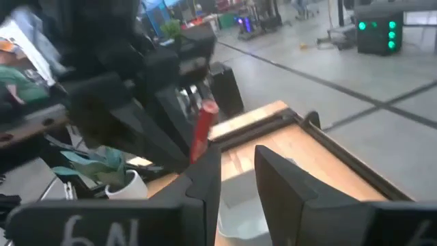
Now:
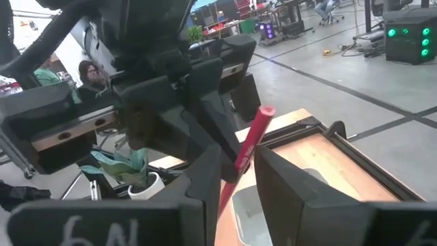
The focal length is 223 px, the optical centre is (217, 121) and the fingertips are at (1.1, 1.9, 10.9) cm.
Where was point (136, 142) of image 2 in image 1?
[91, 140]
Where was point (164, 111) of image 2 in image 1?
[115, 108]
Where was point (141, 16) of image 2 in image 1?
[87, 9]
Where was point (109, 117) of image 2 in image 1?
[59, 117]
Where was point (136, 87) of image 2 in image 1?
[84, 85]
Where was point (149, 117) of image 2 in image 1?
[103, 115]
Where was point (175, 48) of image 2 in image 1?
[127, 44]
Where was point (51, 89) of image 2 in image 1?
out of view
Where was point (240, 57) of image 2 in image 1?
[202, 52]
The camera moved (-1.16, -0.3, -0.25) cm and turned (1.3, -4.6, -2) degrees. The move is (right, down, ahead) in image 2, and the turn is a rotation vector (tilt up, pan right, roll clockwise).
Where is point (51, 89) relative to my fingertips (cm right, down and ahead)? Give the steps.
In image 1: out of view, so can't triangulate
Depth by eye ≈ 11.8 cm
Right of the camera = (x − centre x) × depth / focal length = (51 − 217) × 11.8 / 223 = -8.8 cm
Down from the camera = (y − centre y) × depth / focal length = (89 − 121) × 11.8 / 223 = -1.7 cm
Offset = (right, down, depth) − fingertips = (-8.8, -1.7, 11.8) − (1.1, 1.9, 10.9) = (-9.9, -3.6, 0.9) cm
Is that point where the fingertips would close? no
